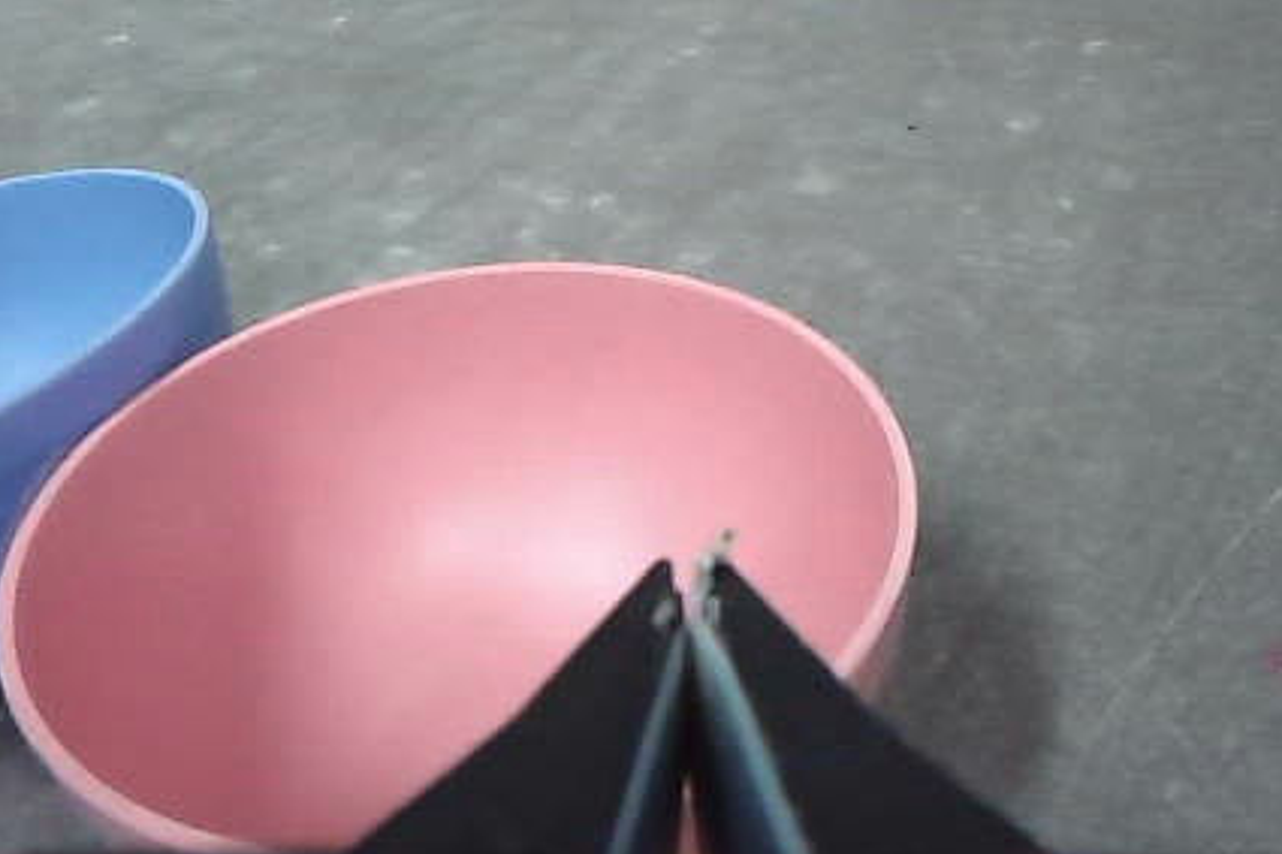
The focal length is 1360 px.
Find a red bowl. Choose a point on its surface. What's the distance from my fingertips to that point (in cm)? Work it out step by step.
Where the fingertips would meet: at (689, 593), depth ≈ 13.4 cm
Red bowl: at (321, 559), depth ≈ 28.2 cm
Ahead = object depth - fingertip depth = 28.2 - 13.4 = 14.8 cm
Right of the fingertips ≈ -7.6 cm
Down from the fingertips ≈ 2.2 cm
Total distance = √(ahead² + right² + down²) = √(14.8² + (-7.6)² + 2.2²) = 16.8 cm
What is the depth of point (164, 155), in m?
0.52
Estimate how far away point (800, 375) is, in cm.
26.3
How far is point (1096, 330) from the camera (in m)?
0.39
